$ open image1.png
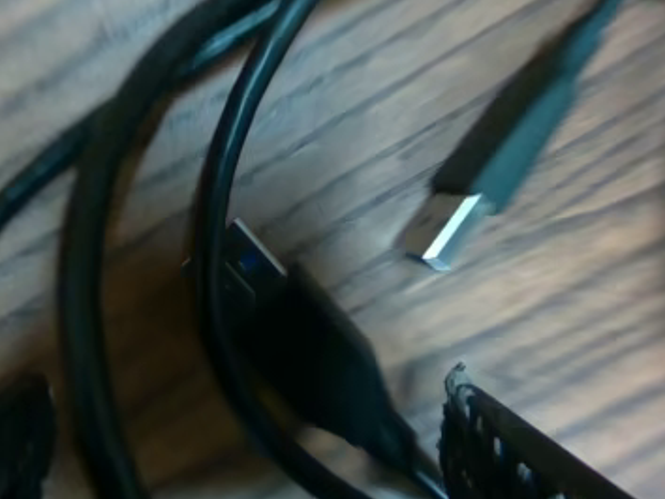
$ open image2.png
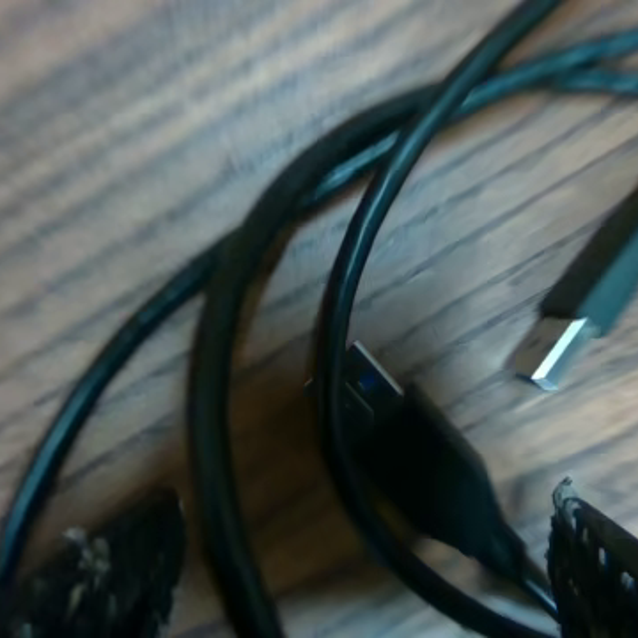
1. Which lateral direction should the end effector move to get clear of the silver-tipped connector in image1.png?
left
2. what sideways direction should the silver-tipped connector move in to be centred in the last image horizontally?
left
